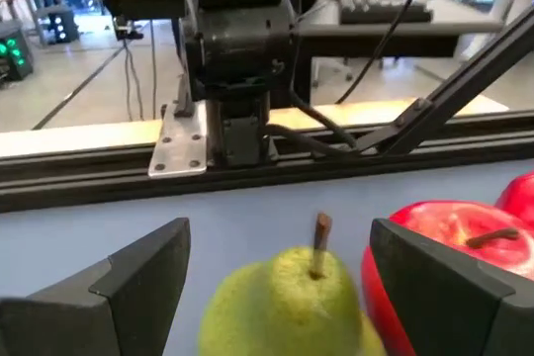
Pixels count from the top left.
If someone accidentally deleted half the image and the stem at x=509, y=232 vanished, which half went, right or left?
right
After a horizontal flip (left swapped with right), which half of the image would the stem at x=509, y=232 be in, right or left?
left
